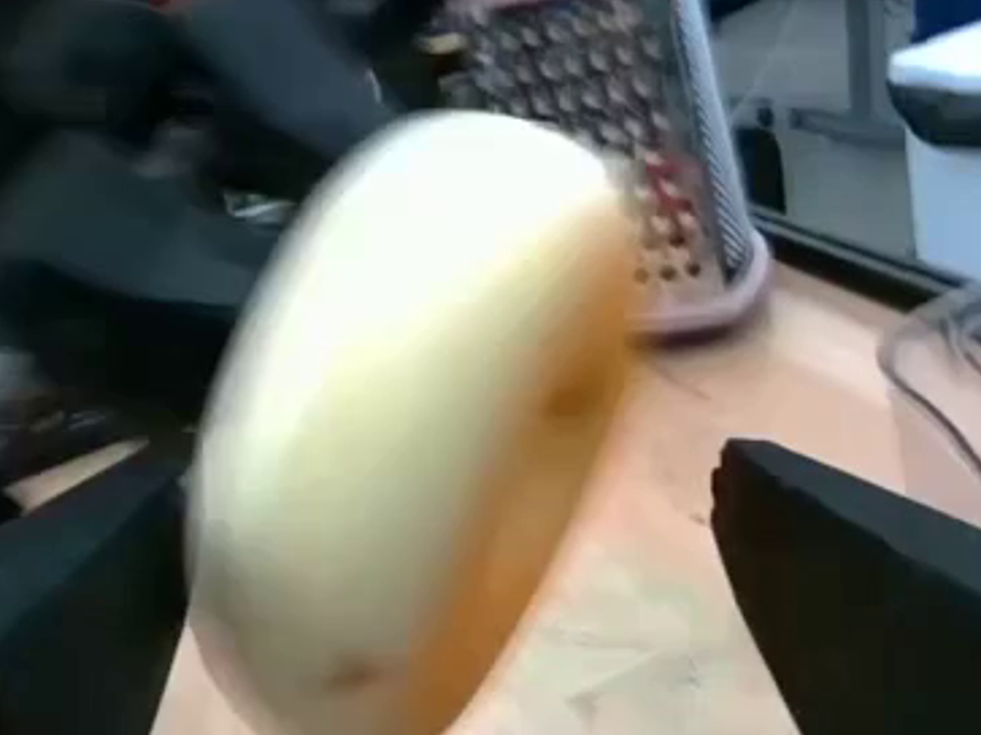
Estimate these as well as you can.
Relative to where the gripper currently aims, the pale doughnut located at (414, 398) lies 0.6 cm to the left and 1.6 cm up.
Moving straight along its axis, the tool tip reaches the level of the metal grater located at (576, 6) after 34.6 cm.
The lateral offset of the metal grater located at (576, 6) from the gripper fingertips is 8.8 cm to the right.
